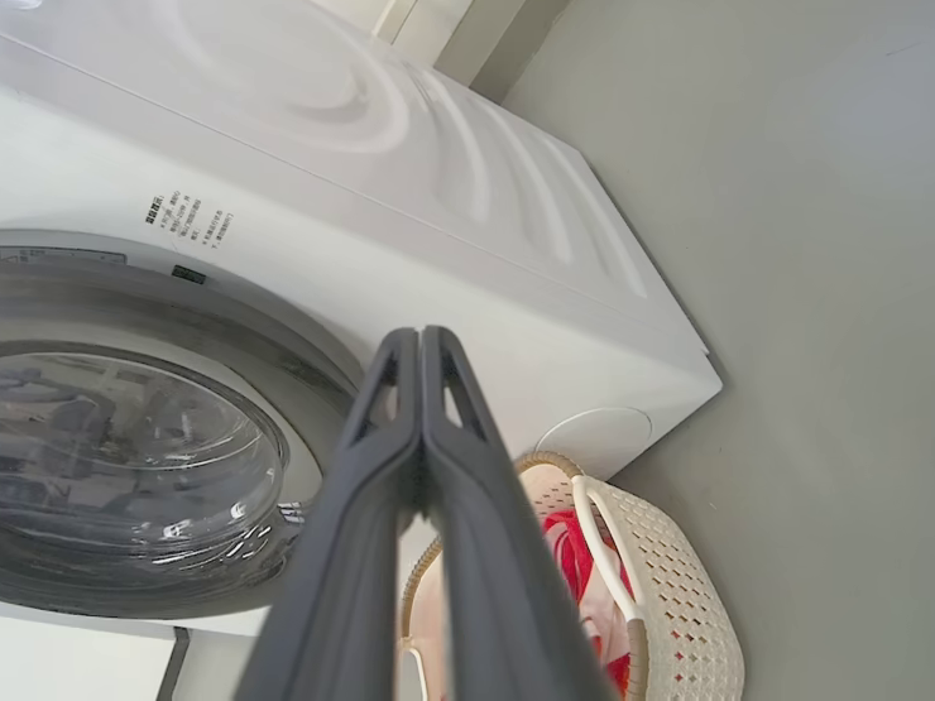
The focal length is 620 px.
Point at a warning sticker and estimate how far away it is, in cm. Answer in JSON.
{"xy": [183, 216], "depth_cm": 38.8}
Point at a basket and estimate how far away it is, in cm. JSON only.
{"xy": [684, 639], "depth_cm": 42.6}
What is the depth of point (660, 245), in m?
0.72
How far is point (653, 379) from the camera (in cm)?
53.4
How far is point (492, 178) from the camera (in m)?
0.64
